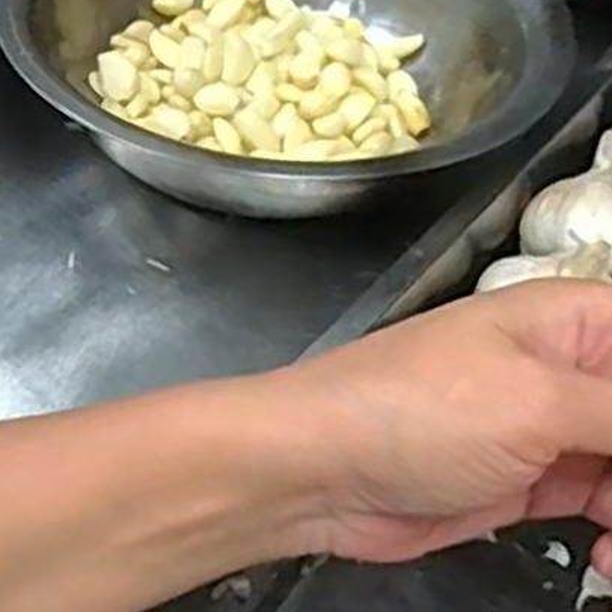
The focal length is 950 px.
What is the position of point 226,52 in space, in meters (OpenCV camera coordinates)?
(-0.044, -0.143, 0.523)

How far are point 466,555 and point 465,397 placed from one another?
164mm

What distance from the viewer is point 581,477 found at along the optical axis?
29.0cm

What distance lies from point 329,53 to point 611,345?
0.316 metres

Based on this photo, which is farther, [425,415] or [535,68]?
[535,68]

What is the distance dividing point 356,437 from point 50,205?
0.289 meters

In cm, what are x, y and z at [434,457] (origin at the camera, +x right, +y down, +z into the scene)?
(2.9, 3.5, 23.7)

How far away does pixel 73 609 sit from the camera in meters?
0.269

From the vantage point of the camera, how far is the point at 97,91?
518 millimetres

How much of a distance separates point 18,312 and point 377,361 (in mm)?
229

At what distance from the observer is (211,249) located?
1.597 ft

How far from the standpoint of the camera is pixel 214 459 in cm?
25.5

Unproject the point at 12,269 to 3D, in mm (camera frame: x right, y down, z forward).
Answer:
(-141, -17, 441)

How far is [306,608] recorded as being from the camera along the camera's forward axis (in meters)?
0.351

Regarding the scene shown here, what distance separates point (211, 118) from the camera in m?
0.499

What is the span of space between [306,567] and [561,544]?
0.317ft

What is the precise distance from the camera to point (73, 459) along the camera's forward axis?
0.262 m

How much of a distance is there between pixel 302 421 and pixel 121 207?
10.60 inches

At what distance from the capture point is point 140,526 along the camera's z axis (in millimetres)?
262
